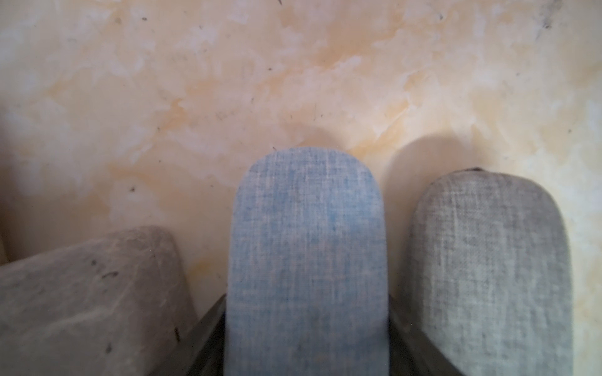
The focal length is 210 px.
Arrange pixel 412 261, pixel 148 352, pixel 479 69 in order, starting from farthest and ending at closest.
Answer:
pixel 479 69, pixel 412 261, pixel 148 352

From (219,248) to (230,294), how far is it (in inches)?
1.32

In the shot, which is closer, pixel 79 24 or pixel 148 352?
pixel 148 352

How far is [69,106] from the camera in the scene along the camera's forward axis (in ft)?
0.33

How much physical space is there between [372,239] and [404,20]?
110 mm

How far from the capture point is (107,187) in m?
0.10

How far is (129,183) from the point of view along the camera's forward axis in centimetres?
10.0

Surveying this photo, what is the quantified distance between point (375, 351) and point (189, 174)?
0.10m

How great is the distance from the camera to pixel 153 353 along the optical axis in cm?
7.0

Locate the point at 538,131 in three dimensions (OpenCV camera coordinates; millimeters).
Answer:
(128, -28, 114)

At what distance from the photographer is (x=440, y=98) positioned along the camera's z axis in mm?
111

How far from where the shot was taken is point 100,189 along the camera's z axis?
0.10 m

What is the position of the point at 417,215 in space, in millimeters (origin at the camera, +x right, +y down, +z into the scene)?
(51, 12, 94)

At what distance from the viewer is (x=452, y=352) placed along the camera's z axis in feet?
0.24

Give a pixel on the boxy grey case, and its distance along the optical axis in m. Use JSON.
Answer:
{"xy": [88, 293], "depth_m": 0.066}

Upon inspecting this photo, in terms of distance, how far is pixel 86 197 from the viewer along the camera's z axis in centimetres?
9.8

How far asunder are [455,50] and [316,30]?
0.246 feet
